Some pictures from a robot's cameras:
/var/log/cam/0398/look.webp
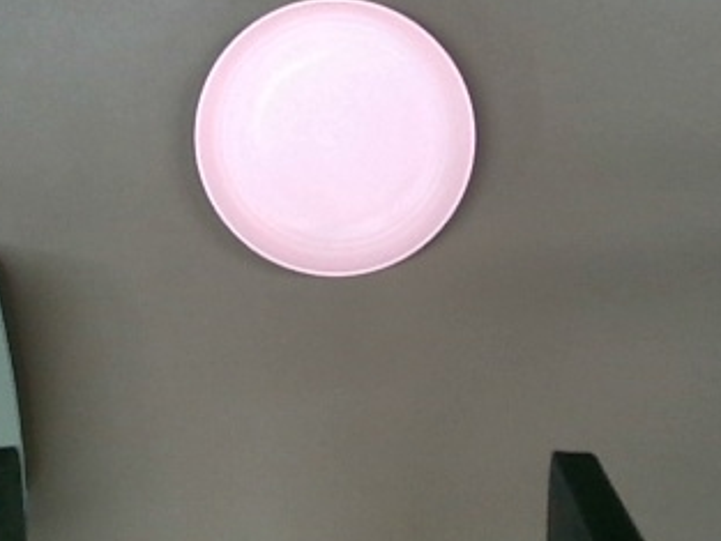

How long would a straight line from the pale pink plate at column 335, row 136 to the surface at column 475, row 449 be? 267 millimeters
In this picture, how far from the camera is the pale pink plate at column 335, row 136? 651 millimeters
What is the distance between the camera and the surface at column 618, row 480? 715 millimeters
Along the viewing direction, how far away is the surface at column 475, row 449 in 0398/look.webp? 713 millimeters
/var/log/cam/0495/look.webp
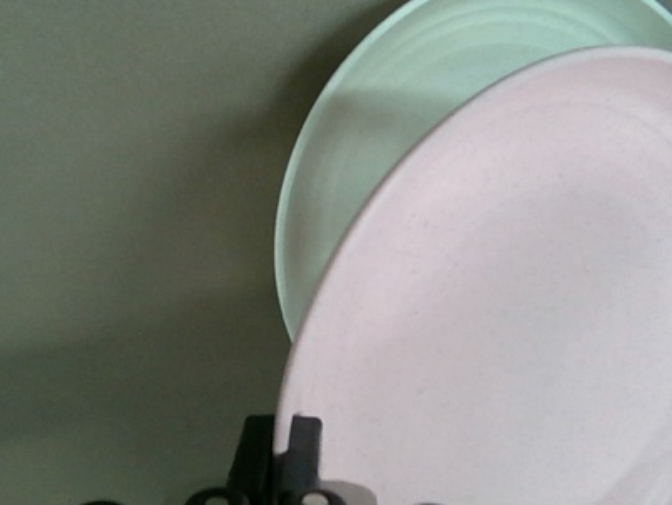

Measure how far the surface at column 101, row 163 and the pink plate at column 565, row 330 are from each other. 168 millimeters
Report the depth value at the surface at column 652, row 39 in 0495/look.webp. 258 millimeters
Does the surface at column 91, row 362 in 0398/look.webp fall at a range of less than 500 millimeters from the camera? no
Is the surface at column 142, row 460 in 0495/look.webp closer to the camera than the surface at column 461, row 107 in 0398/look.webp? yes
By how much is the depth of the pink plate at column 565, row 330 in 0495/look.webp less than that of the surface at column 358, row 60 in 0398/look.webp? 427 millimeters
